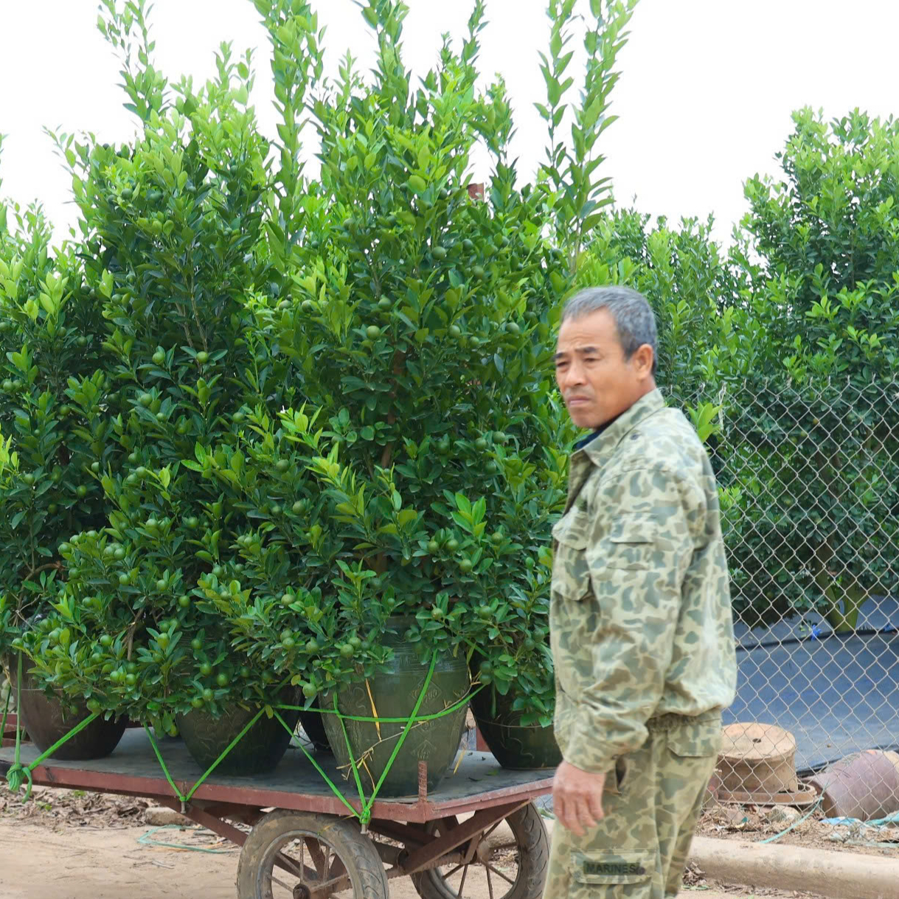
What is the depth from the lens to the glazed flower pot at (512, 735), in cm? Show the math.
Edge pixels: (471, 699), (559, 763)
True size across the view ~ 38.0 cm
Size in pixels = sqrt((559 - 471)**2 + (763 - 699)**2) = 109 px
Focal length ~ 1280 px
Depth = focal length * true size / size in pixels = 1280 * 38.0 / 109 = 446.2 cm
